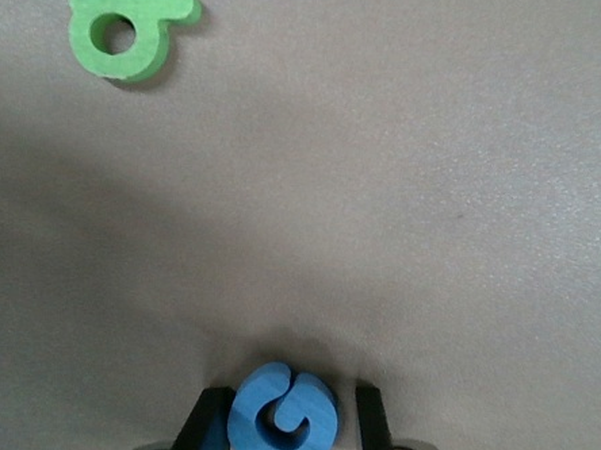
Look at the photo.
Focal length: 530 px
Along the viewing direction, how far away is the point at (278, 442)? In centimeters, please. Roughly is fine.
15 centimeters

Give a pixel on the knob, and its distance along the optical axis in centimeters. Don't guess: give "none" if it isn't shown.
none

Say the depth of the point at (305, 249). In centimeters, please. Roughly is fine.
15 centimeters

Report the depth value at the blue round letter. In centimeters, please. Roughly is fine. Don't guess: give "none" if it isn't shown.
15 centimeters

